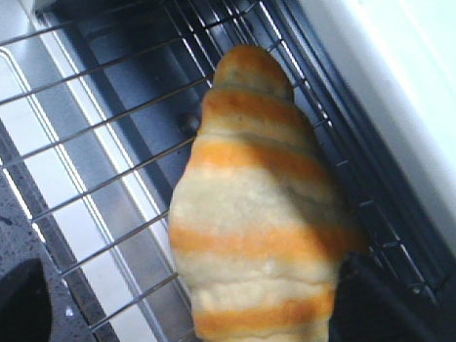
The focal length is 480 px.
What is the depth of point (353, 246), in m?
0.180
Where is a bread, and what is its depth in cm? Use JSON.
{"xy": [263, 230], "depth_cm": 16.9}
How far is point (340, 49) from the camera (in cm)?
11.1
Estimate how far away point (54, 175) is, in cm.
22.4
